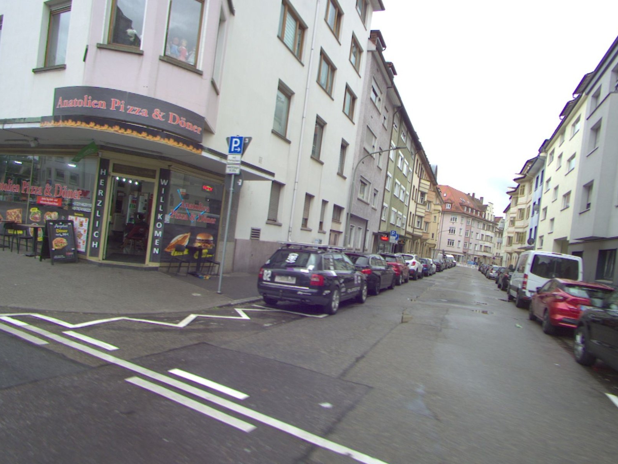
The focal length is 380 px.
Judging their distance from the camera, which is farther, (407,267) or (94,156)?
(407,267)

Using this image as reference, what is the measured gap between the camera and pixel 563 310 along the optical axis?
9319 mm

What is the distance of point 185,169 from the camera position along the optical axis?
10531 mm

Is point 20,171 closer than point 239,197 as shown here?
No

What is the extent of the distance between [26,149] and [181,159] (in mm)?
5055

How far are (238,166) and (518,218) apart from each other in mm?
54451

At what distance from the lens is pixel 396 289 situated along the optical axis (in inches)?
655

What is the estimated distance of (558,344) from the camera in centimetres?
846

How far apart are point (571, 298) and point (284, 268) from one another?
23.5 feet

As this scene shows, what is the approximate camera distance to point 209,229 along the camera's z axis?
11.6 metres

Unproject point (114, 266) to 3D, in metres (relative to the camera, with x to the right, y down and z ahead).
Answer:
(-4.79, 0.83, 9.44)

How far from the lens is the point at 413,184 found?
153ft

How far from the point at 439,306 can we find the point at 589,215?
45.9ft

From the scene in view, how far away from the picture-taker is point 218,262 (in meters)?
11.6

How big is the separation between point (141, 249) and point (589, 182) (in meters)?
23.3

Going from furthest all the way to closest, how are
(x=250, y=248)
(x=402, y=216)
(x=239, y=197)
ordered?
(x=402, y=216) > (x=250, y=248) > (x=239, y=197)

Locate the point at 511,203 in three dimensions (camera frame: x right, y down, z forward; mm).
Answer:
(34568, -4677, 64709)

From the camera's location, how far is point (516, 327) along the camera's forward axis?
1015 cm

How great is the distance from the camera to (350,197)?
23634mm

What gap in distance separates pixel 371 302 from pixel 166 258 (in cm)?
610

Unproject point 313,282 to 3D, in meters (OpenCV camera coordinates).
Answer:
(0.09, 1.06, 8.22)

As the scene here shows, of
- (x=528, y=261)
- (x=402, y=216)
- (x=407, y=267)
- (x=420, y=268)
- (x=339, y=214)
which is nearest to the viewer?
(x=528, y=261)
